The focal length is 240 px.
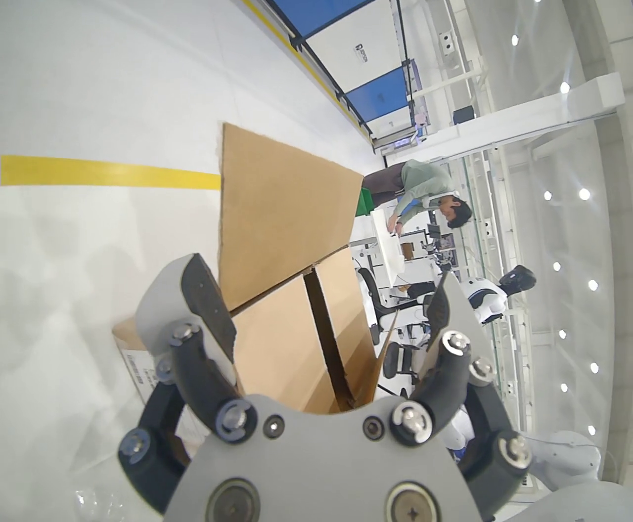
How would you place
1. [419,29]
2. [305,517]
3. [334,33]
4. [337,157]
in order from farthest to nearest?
1. [419,29]
2. [337,157]
3. [334,33]
4. [305,517]

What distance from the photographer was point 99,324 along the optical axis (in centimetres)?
21.7

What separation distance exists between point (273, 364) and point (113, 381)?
169 mm

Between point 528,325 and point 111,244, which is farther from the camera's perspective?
point 528,325

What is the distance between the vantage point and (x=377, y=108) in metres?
4.14

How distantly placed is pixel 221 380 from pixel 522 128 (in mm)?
5754

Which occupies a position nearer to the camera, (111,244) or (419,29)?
(111,244)

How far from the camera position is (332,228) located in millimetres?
308

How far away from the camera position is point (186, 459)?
0.07 m

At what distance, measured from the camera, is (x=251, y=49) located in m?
1.71

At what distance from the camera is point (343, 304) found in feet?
1.17

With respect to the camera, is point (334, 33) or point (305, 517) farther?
point (334, 33)

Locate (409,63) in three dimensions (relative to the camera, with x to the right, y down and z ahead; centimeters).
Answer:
(113.3, -264.8, 303.2)

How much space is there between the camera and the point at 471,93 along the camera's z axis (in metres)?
4.78

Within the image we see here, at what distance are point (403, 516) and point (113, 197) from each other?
33.8 cm

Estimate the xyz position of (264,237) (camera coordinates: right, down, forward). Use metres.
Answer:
(-0.045, -0.018, 0.180)

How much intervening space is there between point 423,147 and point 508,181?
2095 mm

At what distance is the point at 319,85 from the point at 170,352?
3655mm

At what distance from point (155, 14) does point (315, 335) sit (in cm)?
167.8

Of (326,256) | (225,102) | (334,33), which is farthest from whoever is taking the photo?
(334,33)

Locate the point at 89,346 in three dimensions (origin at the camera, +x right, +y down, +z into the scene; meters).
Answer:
(-0.219, 0.081, 0.207)

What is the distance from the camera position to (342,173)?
11.38 inches

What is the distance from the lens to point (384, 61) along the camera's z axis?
2.95 m
